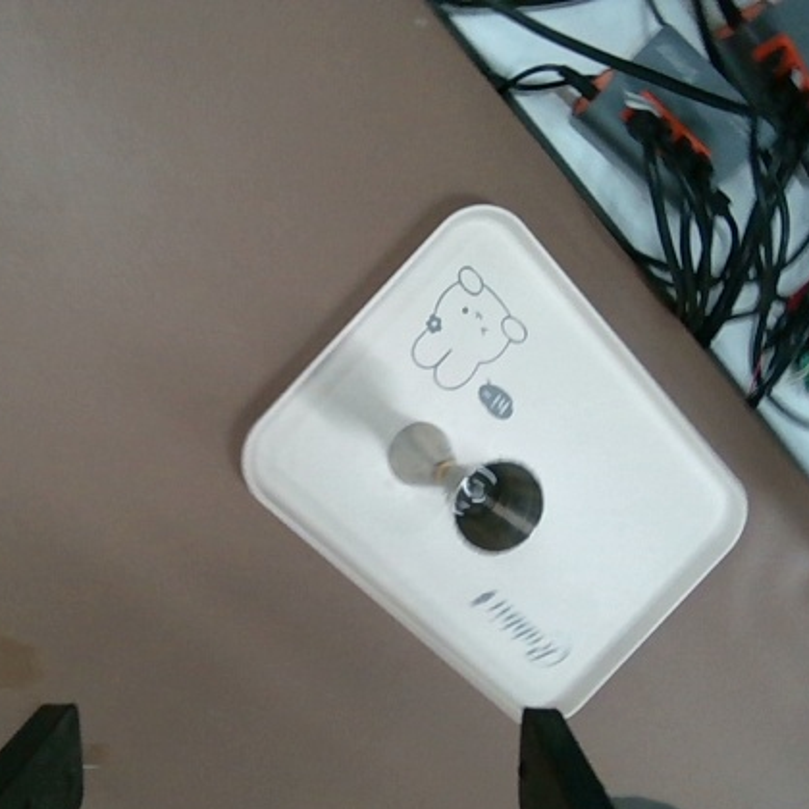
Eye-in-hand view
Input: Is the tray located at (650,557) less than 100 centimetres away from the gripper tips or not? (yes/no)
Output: Yes.
